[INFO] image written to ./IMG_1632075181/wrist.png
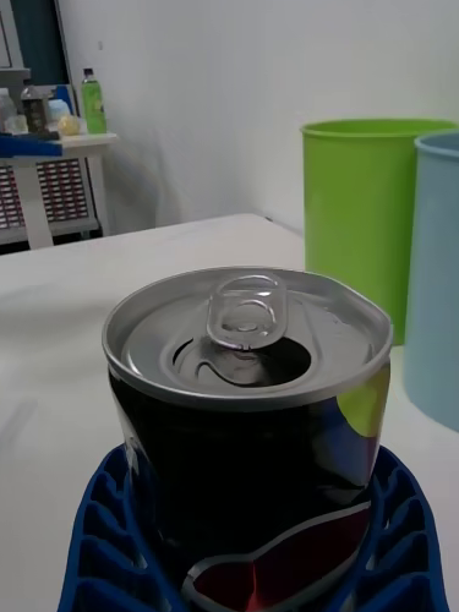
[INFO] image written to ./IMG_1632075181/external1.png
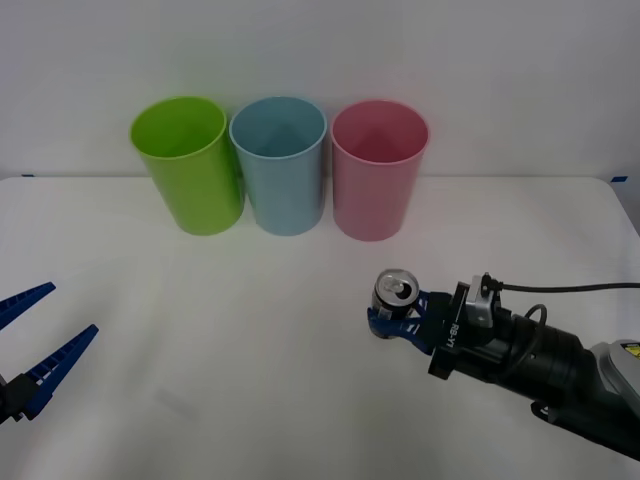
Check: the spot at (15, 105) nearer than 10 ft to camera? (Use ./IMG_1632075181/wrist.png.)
yes
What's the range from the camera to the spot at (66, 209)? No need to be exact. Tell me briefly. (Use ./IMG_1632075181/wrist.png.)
Close to 11 ft.
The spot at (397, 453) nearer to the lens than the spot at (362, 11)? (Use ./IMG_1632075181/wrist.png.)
yes
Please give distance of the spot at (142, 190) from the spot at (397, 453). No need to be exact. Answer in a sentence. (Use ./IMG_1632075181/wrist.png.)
It comes to 6 ft.
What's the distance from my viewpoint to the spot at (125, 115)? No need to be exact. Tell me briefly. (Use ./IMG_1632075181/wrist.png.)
Roughly 7 ft.
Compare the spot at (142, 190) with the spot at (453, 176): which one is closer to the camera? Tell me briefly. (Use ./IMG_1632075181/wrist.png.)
The spot at (453, 176).
